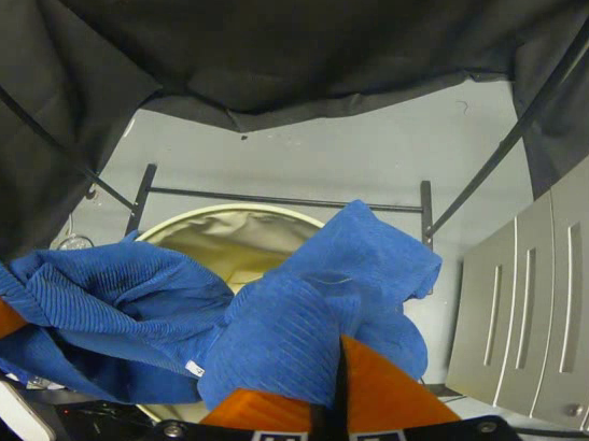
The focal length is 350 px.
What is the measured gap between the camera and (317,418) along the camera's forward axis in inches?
3.51

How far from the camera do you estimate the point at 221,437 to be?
7.1cm

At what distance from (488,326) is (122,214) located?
3.236 feet

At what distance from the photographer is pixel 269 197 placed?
0.932 metres

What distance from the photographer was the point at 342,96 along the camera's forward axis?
947 mm

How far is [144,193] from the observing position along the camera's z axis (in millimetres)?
952

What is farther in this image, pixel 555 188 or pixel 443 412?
pixel 555 188

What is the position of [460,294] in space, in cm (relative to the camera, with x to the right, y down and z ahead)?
(41.1, 22.2, 78.5)

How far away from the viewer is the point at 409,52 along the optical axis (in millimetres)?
805

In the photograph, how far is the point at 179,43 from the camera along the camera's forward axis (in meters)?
0.746

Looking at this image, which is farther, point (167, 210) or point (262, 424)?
point (167, 210)

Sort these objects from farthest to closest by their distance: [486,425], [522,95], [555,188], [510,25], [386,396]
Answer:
[522,95] → [510,25] → [555,188] → [386,396] → [486,425]

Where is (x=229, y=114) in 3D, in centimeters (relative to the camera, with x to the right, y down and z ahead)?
(-20.0, -35.5, 97.8)

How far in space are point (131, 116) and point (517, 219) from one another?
1.121 metres

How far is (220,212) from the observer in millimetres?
460

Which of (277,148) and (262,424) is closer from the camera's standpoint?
(262,424)

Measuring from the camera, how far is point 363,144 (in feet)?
3.139

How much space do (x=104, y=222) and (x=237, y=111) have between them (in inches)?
21.97

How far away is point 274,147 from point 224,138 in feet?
0.526

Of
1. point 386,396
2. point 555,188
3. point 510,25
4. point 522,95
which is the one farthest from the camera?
point 522,95

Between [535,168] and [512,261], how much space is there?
24.10 inches

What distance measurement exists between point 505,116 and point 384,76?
0.472 m

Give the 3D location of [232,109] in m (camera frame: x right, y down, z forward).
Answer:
(-0.191, -0.368, 0.963)
